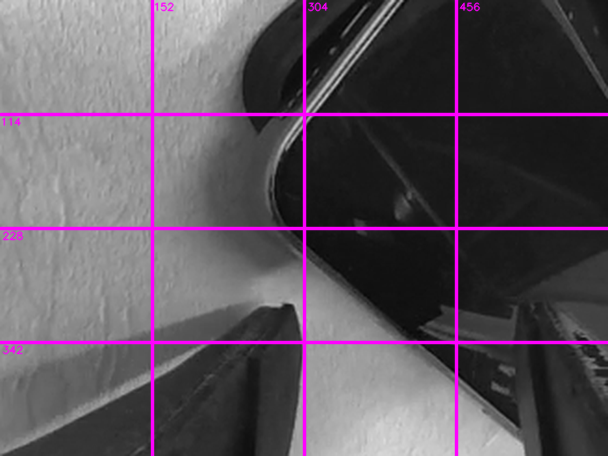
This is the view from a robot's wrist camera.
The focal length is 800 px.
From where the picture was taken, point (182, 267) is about 15 centimetres away.
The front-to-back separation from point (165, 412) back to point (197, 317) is 6 centimetres.
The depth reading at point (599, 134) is 16 centimetres.
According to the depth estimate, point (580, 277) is 18 centimetres from the camera.
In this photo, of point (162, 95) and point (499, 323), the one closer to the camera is point (162, 95).
